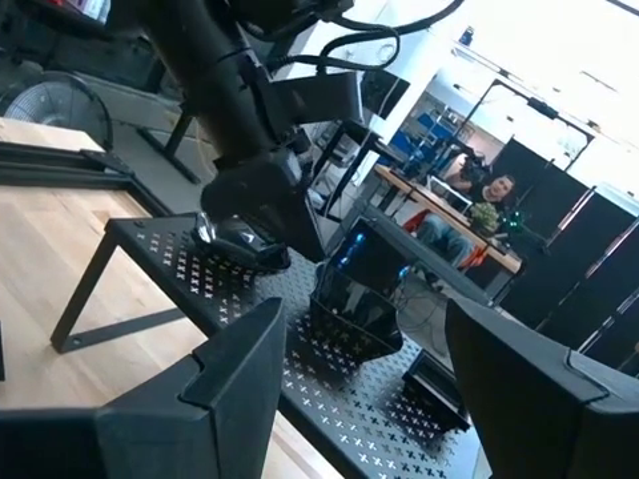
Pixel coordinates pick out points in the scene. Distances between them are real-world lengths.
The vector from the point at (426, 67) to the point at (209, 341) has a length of 5.1 m.
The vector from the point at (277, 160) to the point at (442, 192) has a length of 3.4 m.
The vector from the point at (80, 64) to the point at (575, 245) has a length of 4.8 m.
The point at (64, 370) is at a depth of 0.4 m.
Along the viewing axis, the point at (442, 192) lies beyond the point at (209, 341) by 3.3 m.
